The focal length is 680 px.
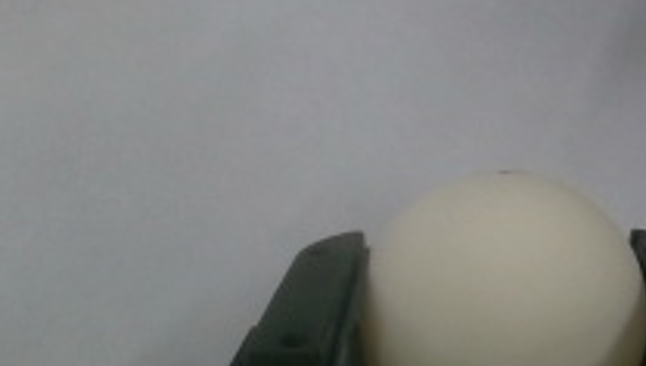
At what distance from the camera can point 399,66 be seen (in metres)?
0.187

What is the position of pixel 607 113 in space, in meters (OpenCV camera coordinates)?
(0.079, -0.020, 0.180)

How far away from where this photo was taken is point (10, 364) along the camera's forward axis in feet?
0.431

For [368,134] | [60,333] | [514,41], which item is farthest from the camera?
[514,41]

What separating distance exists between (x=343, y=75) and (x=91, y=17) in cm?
6.8

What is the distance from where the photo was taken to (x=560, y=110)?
179 mm

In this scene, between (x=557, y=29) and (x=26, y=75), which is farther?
(x=557, y=29)

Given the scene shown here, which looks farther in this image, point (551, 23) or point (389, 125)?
point (551, 23)

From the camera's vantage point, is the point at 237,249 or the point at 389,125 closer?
the point at 237,249

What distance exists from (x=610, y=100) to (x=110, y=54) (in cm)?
13.4

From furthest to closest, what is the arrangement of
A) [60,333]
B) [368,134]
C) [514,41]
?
[514,41] > [368,134] > [60,333]

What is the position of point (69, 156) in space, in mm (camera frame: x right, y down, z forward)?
(-55, -5, 163)

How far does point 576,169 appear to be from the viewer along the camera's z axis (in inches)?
6.54

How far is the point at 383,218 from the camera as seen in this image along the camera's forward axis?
0.508ft

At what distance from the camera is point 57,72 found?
17.9 cm

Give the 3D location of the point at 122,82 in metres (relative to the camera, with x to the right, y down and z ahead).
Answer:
(-0.048, -0.024, 0.178)

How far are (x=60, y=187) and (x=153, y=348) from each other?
0.149 feet

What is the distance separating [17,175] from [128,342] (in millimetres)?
50

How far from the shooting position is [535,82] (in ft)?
0.610

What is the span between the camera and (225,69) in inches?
7.19

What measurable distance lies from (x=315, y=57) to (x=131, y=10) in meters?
0.051

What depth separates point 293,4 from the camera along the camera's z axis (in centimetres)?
20.1

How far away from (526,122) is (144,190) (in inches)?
3.80
